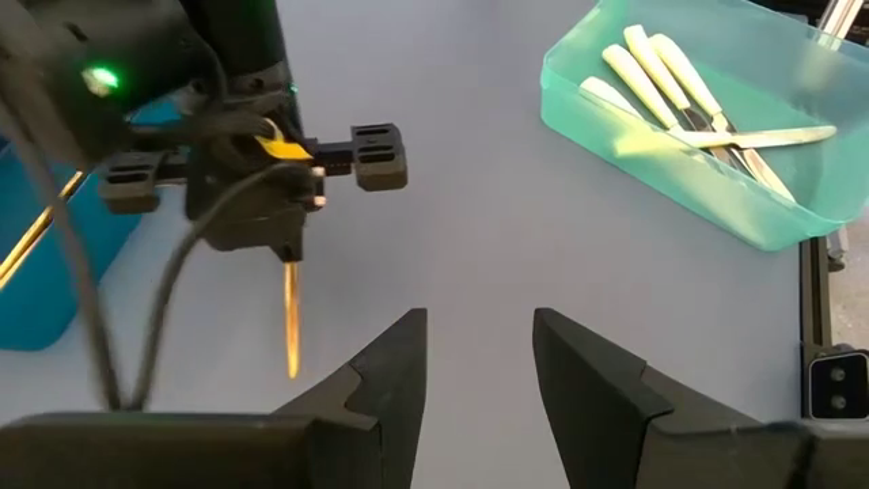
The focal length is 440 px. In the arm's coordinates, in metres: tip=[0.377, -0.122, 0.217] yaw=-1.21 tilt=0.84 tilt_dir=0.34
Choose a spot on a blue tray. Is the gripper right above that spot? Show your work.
Blue tray: pixel (37, 296)
Spot straight below the gripper: (448, 429)
Error right in the image ≈ -0.302 m
Error up in the image ≈ 0.085 m
Image right, in the arm's axes = (cos(yaw), sin(yaw)) = (cos(-1.21), sin(-1.21)) = (0.353, -0.936)
Image up, in the arm's axes = (-sin(yaw), cos(yaw)) = (0.936, 0.353)
Move = error right * image right + error up * image up = -0.302 * (0.353, -0.936) + 0.085 * (0.936, 0.353) = (-0.027, 0.313) m
Goal = tip + move = (0.377, -0.122) + (-0.027, 0.313) = (0.350, 0.191) m
Distance to move = sqrt((-0.027)^2 + 0.313^2) = 0.314 m
Lined up (within 0.02 m)? 0.314 >= 0.02, so no
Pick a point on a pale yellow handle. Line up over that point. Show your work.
Pale yellow handle: pixel (619, 60)
Spot straight below the gripper: (448, 429)
Error right in the image ≈ 0.179 m
Error up in the image ≈ 0.343 m
Image right, in the arm's axes = (cos(yaw), sin(yaw)) = (cos(-1.21), sin(-1.21)) = (0.353, -0.936)
Image up, in the arm's axes = (-sin(yaw), cos(yaw)) = (0.936, 0.353)
Move = error right * image right + error up * image up = 0.179 * (0.353, -0.936) + 0.343 * (0.936, 0.353) = (0.384, -0.046) m
Goal = tip + move = (0.377, -0.122) + (0.384, -0.046) = (0.761, -0.168) m
Distance to move = sqrt(0.384^2 + (-0.046)^2) = 0.387 m
Lined up already (within 0.02 m)? 0.387 >= 0.02, so no
